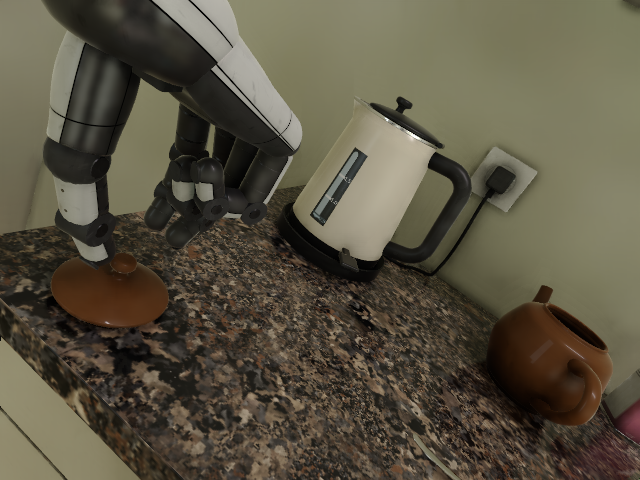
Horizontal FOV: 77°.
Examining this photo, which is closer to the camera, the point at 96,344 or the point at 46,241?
the point at 96,344

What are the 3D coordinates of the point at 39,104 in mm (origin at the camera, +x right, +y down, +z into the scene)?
(-744, -359, 1060)

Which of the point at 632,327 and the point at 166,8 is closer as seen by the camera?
the point at 166,8

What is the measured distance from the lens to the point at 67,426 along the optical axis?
1.125 feet

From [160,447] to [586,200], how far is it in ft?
2.31

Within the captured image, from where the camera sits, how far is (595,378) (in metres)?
0.42

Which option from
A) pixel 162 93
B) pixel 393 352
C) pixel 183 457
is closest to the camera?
pixel 183 457

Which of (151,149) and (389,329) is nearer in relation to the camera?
(389,329)

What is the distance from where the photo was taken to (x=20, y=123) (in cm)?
104.9

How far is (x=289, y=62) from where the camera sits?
0.81 m

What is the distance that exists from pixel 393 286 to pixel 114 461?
42.7cm

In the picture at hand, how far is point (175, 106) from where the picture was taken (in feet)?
3.09

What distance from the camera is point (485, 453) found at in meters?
0.40

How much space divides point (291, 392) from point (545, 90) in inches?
24.56

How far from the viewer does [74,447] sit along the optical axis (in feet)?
1.13

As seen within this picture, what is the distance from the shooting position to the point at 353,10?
0.74m

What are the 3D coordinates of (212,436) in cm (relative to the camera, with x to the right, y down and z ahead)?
(-7.2, 13.1, 26.7)

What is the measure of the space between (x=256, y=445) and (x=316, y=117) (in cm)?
66.2

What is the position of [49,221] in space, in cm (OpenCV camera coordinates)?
(-81.5, -5.6, 120.3)

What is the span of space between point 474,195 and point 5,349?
69.3 centimetres

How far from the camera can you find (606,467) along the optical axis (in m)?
0.49

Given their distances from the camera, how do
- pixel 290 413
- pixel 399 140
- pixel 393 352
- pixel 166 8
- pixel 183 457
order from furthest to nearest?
1. pixel 399 140
2. pixel 393 352
3. pixel 290 413
4. pixel 183 457
5. pixel 166 8

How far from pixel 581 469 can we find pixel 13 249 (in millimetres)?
615
